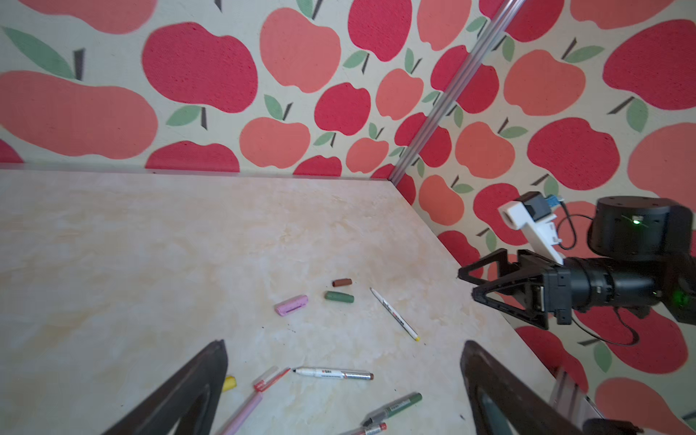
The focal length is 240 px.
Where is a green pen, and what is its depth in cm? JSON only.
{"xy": [407, 401], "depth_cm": 39.0}
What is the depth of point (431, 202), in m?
0.910
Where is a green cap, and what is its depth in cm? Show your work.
Position in the image: (339, 296)
Edge pixels: (325, 294), (354, 298)
Span in pixels = sqrt((354 - 325)**2 + (298 - 294)**2) = 29 px
True span ~ 5.8 cm
Distance = focal length * true span / span in pixels = 240 * 5.8 / 29 = 48.0 cm
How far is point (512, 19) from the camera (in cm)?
69.7
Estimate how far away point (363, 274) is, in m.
0.548
